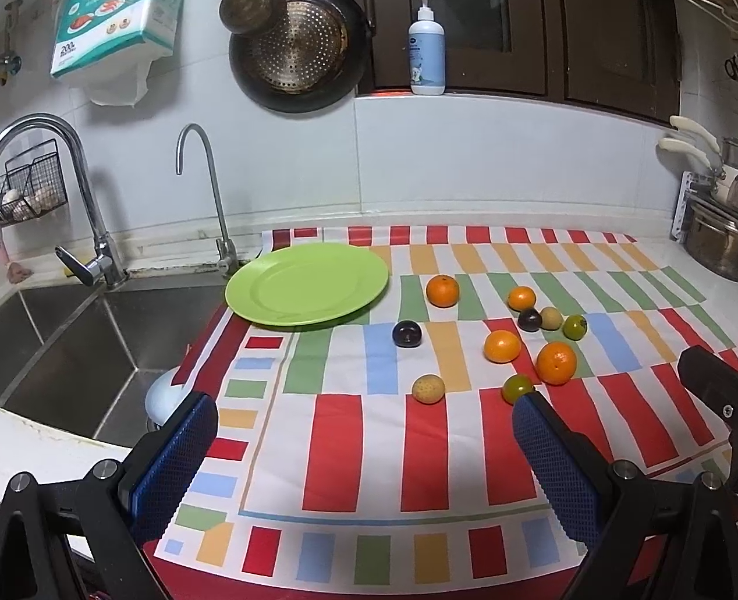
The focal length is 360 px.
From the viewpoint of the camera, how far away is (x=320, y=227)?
2.014ft

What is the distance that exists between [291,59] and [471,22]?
13.59 inches

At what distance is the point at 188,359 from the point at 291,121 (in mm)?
407

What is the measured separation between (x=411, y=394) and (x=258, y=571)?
19.8cm

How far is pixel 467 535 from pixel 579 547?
84 millimetres

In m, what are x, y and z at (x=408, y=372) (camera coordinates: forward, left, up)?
(0.338, -0.038, -0.069)

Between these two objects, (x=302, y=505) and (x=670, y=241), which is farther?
(x=670, y=241)

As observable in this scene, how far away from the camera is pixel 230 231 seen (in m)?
0.620

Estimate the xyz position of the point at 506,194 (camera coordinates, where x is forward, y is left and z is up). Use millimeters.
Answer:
(597, -251, 190)

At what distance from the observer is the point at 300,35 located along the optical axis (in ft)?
1.366

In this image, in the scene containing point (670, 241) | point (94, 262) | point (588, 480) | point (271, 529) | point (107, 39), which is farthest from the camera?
point (670, 241)

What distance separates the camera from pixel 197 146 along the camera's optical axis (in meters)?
0.546

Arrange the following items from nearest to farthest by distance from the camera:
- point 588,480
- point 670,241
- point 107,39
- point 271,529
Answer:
point 588,480, point 271,529, point 107,39, point 670,241

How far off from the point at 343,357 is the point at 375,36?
0.544 m

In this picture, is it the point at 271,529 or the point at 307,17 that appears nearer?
the point at 271,529

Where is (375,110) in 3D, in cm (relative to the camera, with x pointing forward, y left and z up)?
(52.3, -1.1, 30.8)

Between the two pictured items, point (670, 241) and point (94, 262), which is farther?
point (670, 241)

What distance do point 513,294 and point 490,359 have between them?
0.364 feet

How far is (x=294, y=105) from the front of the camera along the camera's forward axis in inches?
19.65

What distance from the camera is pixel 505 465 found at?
0.784 feet

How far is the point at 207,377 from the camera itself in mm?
338

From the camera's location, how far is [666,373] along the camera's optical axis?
0.943 ft

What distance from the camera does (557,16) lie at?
454mm
